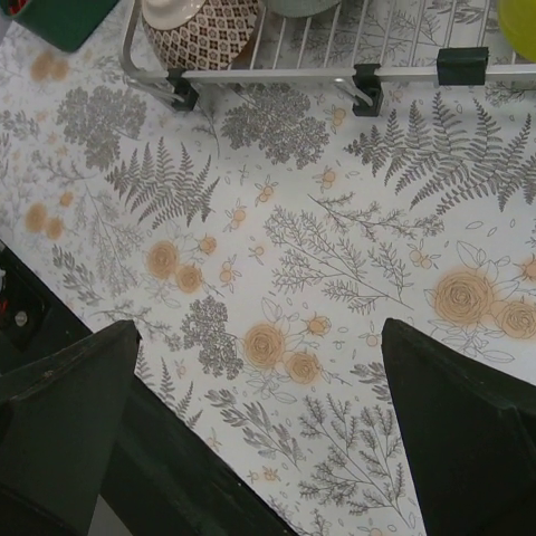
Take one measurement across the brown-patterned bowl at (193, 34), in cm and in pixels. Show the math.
True span ≈ 9.7 cm
Opposite edges: (146, 35), (252, 35)
Span in the image = 252 - 146 = 106 px
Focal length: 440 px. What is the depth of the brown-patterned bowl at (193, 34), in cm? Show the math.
Distance = focal length × true span / span in the image = 440 × 9.7 / 106 = 40.3 cm
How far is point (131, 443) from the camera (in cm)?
44.3
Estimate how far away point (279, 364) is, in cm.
38.9
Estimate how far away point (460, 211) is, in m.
0.344
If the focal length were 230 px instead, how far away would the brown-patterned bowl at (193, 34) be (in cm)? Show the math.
Distance = focal length × true span / span in the image = 230 × 9.7 / 106 = 21.0 cm
